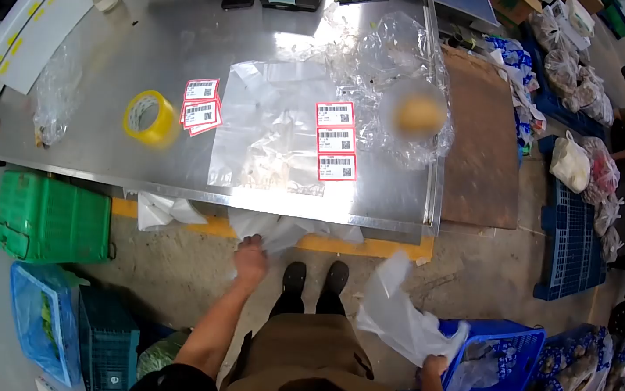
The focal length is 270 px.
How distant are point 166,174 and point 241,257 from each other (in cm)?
23.8

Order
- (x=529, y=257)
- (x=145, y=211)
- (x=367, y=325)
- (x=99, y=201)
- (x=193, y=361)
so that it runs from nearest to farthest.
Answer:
1. (x=193, y=361)
2. (x=145, y=211)
3. (x=367, y=325)
4. (x=99, y=201)
5. (x=529, y=257)

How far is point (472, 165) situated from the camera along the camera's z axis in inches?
27.95

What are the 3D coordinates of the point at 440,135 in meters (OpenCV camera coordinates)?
(0.256, -0.119, 0.486)

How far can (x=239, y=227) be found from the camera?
0.753 m

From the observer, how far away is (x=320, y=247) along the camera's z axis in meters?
1.275

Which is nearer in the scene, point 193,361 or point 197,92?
point 193,361

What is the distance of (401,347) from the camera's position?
27.49 inches

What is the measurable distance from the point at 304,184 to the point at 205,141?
0.683 ft

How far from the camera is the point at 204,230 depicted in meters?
1.257

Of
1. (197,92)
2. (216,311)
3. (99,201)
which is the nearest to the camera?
(216,311)

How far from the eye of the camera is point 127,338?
0.779 metres

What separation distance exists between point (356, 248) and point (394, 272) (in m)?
0.525

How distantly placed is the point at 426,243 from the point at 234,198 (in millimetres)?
1145

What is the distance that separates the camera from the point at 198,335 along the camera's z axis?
1.224ft

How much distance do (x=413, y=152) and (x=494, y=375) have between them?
1507 millimetres

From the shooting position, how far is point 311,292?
1229mm

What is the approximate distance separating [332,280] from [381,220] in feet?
2.694

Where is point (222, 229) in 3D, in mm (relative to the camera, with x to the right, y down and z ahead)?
(-439, 168, 1270)

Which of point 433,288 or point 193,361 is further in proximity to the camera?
point 433,288

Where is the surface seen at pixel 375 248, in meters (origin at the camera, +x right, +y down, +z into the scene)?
(0.307, 0.257, 1.284)

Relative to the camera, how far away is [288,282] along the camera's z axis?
122.0cm

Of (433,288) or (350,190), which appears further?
(433,288)
